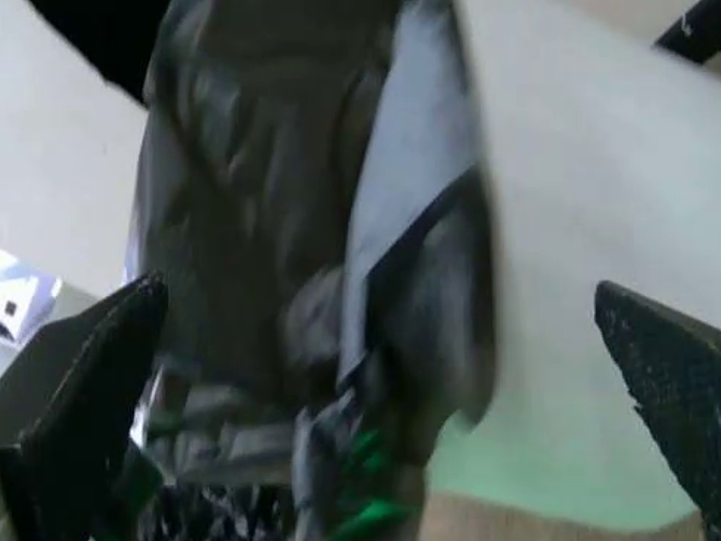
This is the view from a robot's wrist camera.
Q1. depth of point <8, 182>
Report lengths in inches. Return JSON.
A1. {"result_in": 24.4}

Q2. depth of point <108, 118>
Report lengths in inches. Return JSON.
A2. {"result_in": 22.0}

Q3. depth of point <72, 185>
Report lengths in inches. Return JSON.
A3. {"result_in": 24.6}

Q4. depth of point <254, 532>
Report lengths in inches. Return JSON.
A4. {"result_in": 36.2}

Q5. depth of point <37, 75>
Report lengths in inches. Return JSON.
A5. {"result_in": 20.3}

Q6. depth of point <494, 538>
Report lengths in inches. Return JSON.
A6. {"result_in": 21.5}

